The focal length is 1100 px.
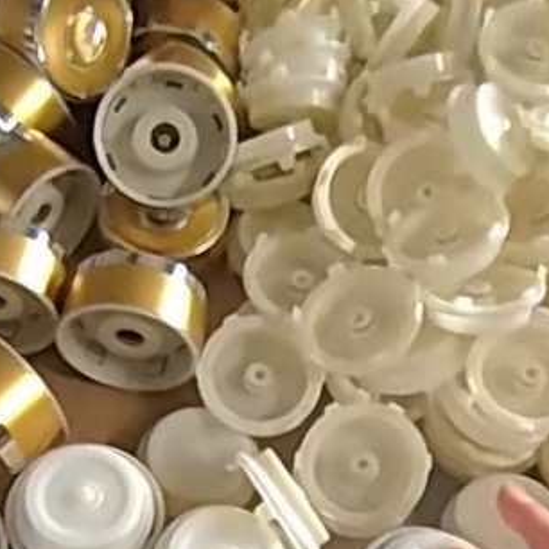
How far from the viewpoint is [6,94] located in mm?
566

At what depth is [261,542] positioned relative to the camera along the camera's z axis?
440 mm

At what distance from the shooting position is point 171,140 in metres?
0.542

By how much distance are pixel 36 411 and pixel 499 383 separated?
0.211 metres

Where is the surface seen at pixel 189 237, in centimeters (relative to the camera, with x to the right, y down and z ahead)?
(-4.3, -1.8, 55.6)

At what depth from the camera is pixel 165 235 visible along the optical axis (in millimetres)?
557

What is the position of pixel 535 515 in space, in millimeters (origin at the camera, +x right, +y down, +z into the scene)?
(103, 96, 433)

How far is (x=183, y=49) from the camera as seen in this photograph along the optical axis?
23.64 inches

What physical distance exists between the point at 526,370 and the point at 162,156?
0.200m

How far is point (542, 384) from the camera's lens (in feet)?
1.659

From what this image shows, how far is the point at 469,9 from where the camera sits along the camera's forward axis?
1.956ft

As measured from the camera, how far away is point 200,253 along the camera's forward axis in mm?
554

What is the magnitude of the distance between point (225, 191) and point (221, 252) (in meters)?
0.032

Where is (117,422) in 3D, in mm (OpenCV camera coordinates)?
(-75, 70, 518)

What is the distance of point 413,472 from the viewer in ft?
1.615

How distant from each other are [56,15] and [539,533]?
33.8 cm

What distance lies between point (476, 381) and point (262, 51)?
0.682 feet
